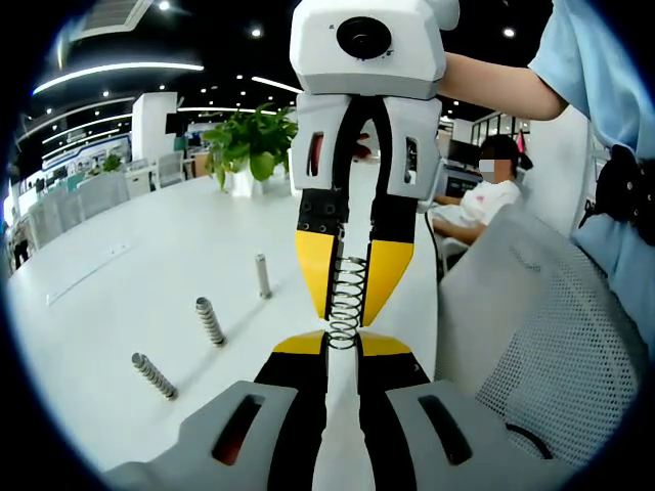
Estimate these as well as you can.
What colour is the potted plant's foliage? Green
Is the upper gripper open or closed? Closed on a spring
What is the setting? It is an indoor office-like space with a large white table.
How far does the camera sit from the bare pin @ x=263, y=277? About 241 mm.
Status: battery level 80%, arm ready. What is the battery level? 80%
